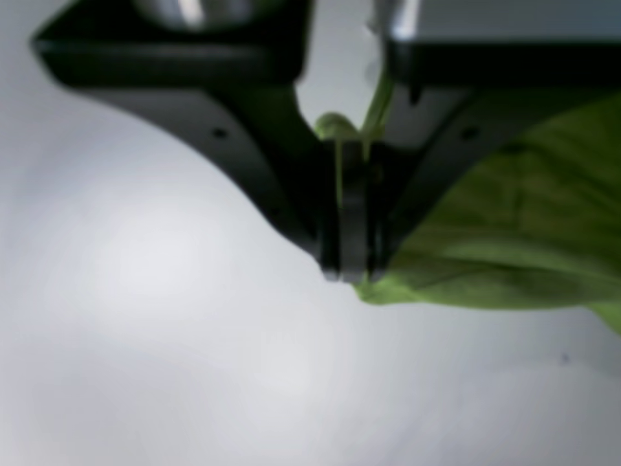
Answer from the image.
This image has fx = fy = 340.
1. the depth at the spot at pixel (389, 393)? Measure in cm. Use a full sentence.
The depth of the spot at pixel (389, 393) is 23.6 cm.
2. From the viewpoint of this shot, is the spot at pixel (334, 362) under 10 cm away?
no
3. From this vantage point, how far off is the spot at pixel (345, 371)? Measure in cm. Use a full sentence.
From where the picture was taken, the spot at pixel (345, 371) is about 24.0 cm away.
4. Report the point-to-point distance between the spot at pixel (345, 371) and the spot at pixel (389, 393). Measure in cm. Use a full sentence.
As the crow flies, the spot at pixel (345, 371) to the spot at pixel (389, 393) is 3.4 cm.
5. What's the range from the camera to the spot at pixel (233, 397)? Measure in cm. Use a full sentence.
From the look of it, the spot at pixel (233, 397) is 25.7 cm from the camera.
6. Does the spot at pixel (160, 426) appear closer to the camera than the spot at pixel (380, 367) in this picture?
no
